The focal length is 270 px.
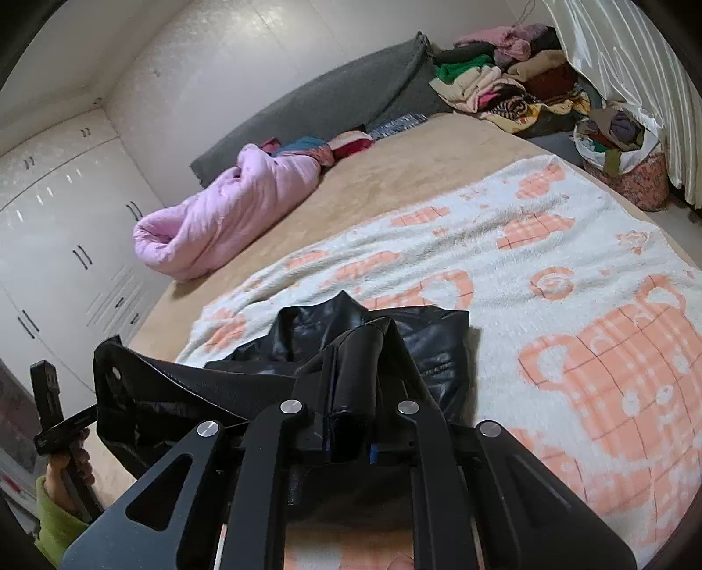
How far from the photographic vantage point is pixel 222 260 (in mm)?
1015

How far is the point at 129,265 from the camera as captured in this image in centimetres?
180.9

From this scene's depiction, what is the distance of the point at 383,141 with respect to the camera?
1373 millimetres

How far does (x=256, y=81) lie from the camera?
157.0 centimetres

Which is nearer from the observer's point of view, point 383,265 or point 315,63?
point 383,265

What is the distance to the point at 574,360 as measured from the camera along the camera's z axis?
194 mm

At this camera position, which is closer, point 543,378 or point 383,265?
point 543,378

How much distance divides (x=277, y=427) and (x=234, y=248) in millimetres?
1055

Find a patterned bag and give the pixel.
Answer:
[623, 162]

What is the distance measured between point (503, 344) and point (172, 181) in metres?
2.912

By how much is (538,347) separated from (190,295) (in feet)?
3.777

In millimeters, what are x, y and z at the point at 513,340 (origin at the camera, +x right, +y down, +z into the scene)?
(182, 59, 255)

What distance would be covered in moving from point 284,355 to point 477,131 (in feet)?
3.436

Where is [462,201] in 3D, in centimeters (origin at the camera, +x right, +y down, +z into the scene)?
(24.0, -18.3, 51.9)

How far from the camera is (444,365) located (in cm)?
25.3

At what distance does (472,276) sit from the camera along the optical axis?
1.164ft

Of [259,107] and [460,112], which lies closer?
[460,112]

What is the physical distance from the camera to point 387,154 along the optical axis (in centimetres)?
110.7
